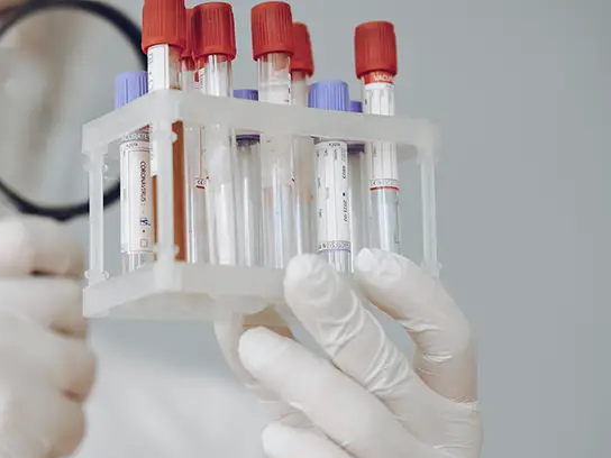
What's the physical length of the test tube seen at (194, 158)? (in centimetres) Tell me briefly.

Estimated 10.6 centimetres.

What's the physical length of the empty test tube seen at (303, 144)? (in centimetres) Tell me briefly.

Around 9.9 centimetres long.

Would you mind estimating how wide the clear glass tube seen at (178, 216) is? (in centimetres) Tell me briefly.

Something like 1.3 centimetres.

